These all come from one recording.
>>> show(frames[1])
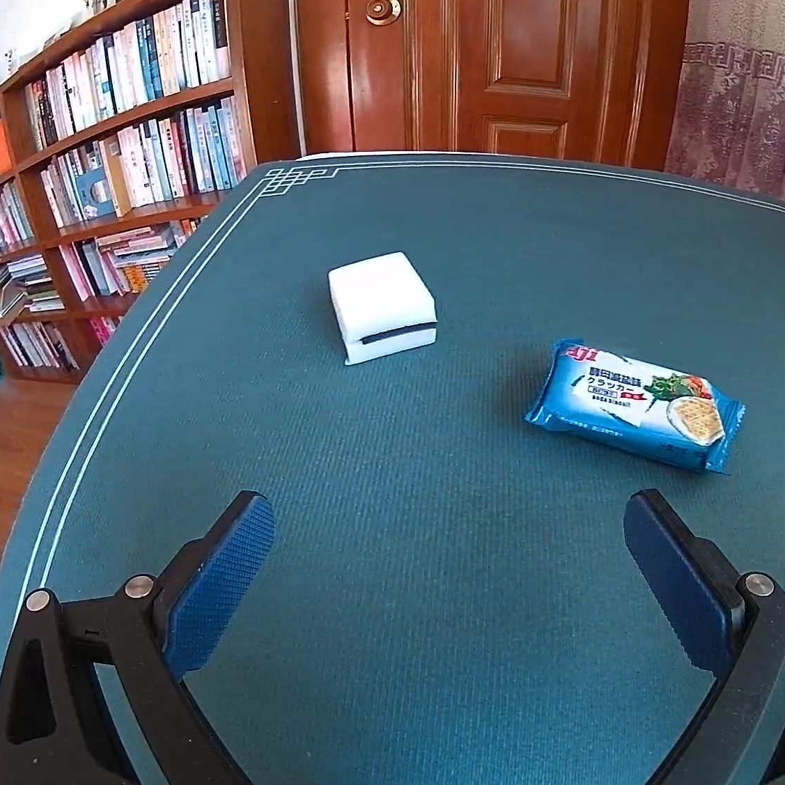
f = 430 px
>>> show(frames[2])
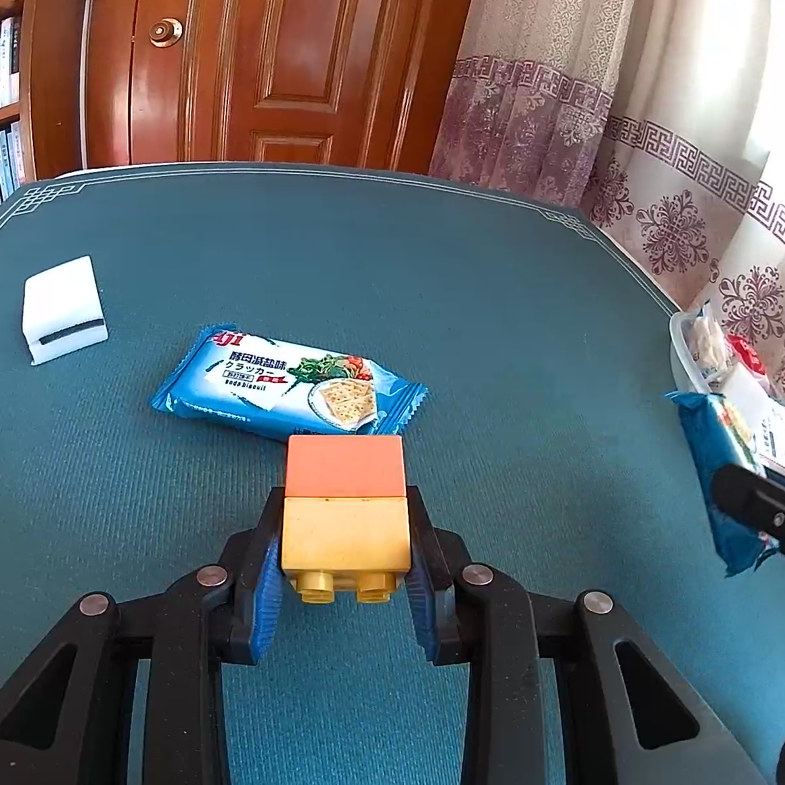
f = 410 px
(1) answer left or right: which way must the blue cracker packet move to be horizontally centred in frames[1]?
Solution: left
